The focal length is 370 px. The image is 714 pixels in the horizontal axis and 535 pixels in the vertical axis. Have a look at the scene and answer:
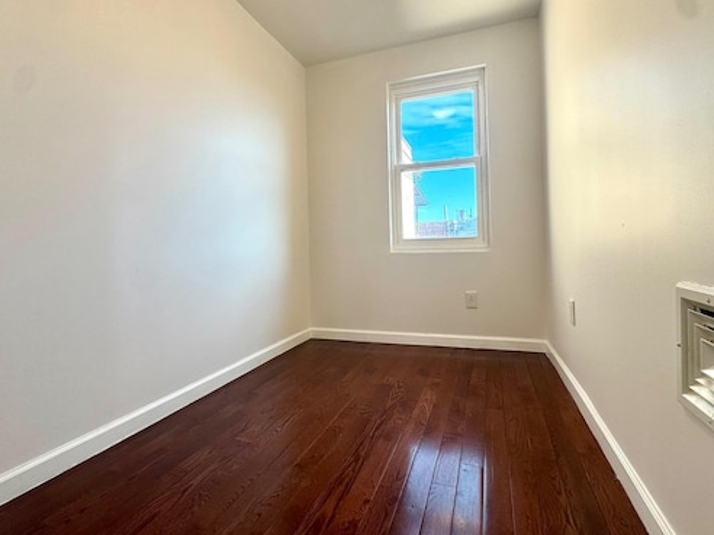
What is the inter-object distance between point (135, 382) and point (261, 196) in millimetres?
1396

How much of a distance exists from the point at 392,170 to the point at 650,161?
2.15 m

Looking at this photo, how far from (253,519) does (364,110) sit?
2.79 metres

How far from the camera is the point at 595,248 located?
4.93 ft

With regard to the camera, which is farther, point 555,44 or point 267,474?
point 555,44

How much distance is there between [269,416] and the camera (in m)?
1.82

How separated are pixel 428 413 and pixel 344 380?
616 millimetres

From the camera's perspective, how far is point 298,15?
2.43 metres

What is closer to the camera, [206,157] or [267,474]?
[267,474]

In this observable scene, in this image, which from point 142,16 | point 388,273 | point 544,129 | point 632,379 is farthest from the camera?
point 388,273

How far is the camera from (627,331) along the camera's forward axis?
3.94ft

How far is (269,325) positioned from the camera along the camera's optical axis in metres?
2.68

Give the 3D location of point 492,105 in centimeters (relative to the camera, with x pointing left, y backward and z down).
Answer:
(-100, -269, -121)

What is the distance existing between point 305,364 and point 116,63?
1.99 meters

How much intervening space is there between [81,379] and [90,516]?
504 mm

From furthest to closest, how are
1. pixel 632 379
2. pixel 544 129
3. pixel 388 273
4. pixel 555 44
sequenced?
pixel 388 273 > pixel 544 129 > pixel 555 44 > pixel 632 379

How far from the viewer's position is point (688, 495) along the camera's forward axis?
34.3 inches

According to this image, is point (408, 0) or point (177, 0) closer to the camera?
point (177, 0)

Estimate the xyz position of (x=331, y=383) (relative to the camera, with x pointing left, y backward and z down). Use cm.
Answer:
(15, -222, 67)

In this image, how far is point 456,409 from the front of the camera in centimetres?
184

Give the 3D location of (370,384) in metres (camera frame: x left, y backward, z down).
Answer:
(-0.08, -2.18, 0.67)

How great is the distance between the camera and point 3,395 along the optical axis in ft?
4.02

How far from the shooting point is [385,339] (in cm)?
308
